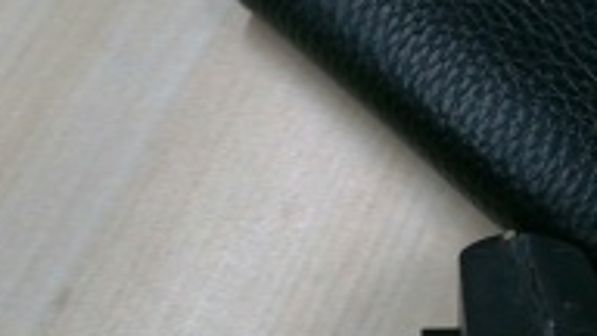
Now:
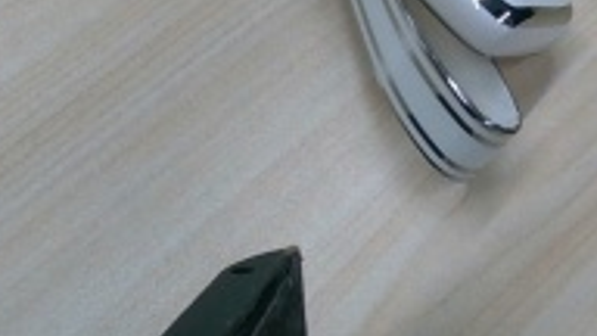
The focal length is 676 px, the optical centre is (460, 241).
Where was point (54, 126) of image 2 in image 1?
out of view
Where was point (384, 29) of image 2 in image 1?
out of view
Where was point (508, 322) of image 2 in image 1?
out of view
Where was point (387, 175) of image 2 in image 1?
out of view
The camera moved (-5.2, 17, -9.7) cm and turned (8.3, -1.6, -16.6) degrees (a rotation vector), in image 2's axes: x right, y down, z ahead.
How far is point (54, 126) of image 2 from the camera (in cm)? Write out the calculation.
In image 1: out of view, so can't triangulate
Depth by eye ≈ 14.5 cm
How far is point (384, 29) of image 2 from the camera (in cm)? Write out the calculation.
In image 1: out of view, so can't triangulate
Depth by eye ≈ 14.8 cm
